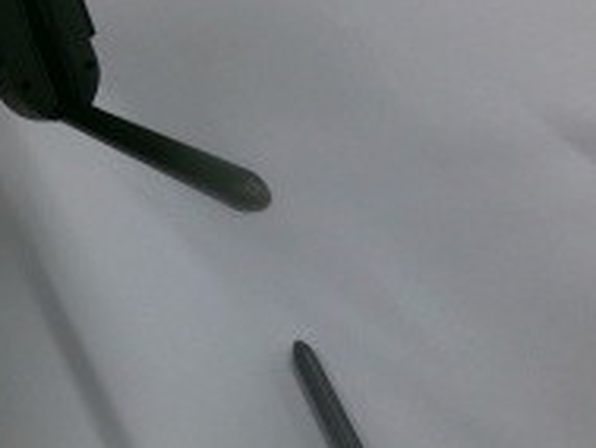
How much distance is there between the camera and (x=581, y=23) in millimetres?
365

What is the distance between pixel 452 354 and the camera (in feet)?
0.74

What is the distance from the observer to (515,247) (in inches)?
10.25

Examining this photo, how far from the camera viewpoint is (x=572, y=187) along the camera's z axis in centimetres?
28.4

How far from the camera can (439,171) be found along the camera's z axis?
11.24 inches

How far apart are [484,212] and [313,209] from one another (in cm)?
6.5

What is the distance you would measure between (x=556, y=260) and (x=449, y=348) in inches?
2.34

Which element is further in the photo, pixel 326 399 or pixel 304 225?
pixel 304 225

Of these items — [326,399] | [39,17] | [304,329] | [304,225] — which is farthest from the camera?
[304,225]

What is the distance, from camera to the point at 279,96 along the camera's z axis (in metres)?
0.31

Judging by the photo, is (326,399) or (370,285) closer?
(326,399)

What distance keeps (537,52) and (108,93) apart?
0.677 feet

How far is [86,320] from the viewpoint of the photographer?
0.23 meters

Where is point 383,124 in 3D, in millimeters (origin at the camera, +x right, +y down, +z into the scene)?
(36, -43, 304)

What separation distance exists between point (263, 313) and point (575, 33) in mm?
232

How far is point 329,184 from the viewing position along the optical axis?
0.906 feet

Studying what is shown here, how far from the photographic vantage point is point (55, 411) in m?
0.20

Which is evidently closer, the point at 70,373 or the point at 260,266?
the point at 70,373

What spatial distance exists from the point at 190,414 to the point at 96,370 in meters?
0.04

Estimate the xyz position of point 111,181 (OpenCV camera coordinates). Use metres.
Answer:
(-0.075, -0.017, 0.270)

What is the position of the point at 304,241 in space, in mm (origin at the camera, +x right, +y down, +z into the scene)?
(2, 7, 256)

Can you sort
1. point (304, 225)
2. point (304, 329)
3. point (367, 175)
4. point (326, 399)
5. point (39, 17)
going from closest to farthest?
point (39, 17) < point (326, 399) < point (304, 329) < point (304, 225) < point (367, 175)

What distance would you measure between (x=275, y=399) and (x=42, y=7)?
0.13 metres
